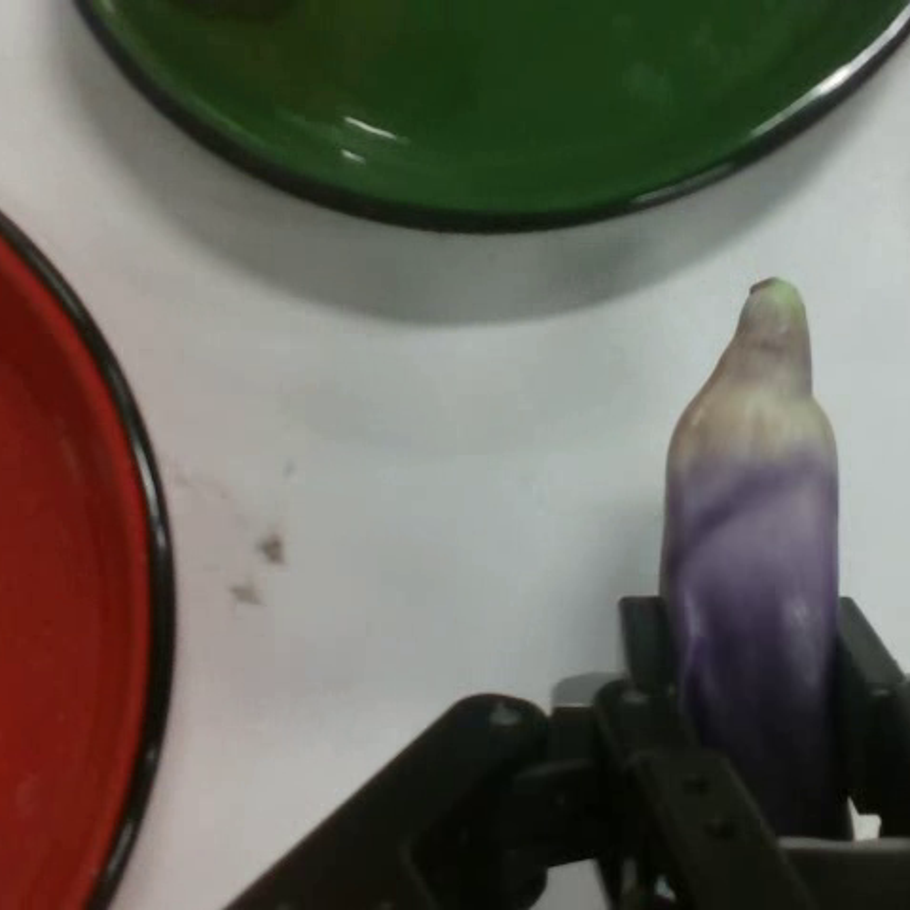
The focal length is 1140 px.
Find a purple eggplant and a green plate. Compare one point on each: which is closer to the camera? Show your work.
Purple eggplant: at (751, 473), depth ≈ 15.8 cm
Green plate: at (469, 114), depth ≈ 25.9 cm
Depths: 15.8 < 25.9
Closer: purple eggplant
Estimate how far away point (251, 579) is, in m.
0.25
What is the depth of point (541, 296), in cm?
25.5
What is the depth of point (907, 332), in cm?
24.9
